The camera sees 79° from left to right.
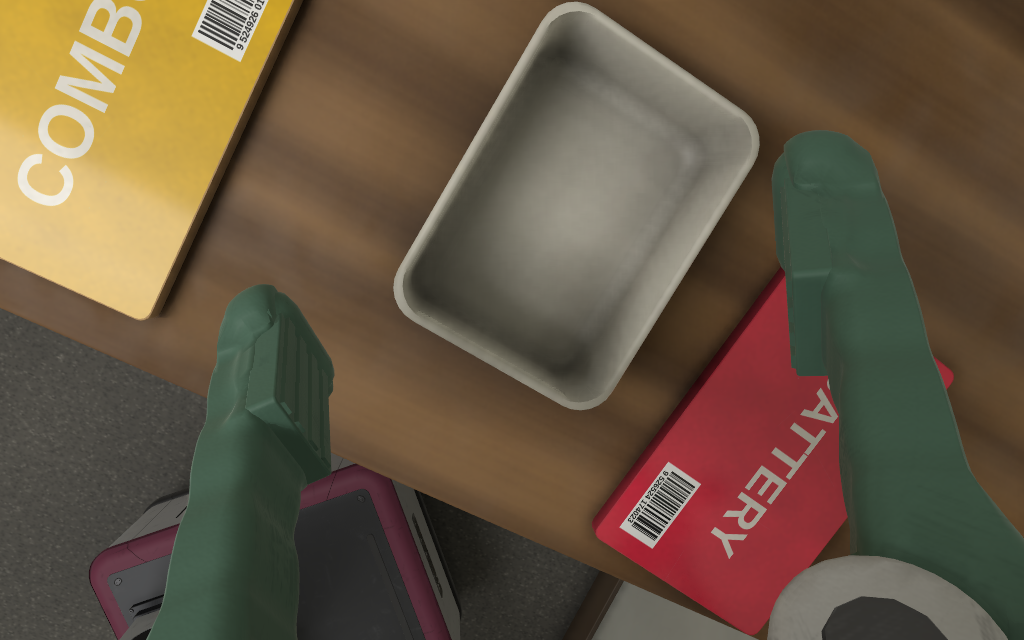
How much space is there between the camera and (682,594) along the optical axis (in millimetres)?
268

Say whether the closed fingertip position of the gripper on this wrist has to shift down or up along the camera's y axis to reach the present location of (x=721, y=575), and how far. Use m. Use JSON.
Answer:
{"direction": "down", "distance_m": 0.118}

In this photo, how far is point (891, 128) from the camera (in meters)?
0.247

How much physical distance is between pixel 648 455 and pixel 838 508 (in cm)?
8.6

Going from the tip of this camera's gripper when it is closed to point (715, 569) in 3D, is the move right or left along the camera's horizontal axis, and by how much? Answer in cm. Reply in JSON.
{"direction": "right", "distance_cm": 8.1}

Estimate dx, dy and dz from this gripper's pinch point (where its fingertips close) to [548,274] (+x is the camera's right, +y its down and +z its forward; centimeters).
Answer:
(1.1, -0.6, 10.4)

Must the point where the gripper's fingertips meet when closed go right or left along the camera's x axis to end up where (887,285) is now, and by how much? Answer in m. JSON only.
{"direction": "right", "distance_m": 0.048}

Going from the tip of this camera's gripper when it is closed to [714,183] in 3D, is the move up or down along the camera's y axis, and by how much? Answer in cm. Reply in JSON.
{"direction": "up", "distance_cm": 3.6}

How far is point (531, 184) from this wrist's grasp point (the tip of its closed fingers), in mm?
106

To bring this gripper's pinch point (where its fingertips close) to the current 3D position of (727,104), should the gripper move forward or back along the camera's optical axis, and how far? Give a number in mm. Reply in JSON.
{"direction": "forward", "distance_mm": 59}

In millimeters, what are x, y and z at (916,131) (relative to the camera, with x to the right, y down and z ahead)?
(161, -75, 248)

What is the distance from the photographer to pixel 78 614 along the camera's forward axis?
1.080 m

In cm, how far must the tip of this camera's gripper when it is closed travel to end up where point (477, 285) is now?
10.3

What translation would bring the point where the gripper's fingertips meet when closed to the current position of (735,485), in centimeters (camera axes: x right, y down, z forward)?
(8.8, 7.9, 11.9)

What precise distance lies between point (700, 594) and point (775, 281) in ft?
0.438

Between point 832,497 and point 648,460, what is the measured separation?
8.2 cm

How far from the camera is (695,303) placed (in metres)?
0.250

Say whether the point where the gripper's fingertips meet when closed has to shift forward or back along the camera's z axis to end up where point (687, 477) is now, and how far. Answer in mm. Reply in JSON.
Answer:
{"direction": "forward", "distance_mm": 116}

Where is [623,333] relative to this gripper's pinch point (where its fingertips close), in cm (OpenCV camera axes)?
(3.5, 1.6, 8.1)

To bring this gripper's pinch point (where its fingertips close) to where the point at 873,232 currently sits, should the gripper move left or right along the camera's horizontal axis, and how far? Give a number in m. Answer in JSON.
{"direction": "right", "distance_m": 0.052}
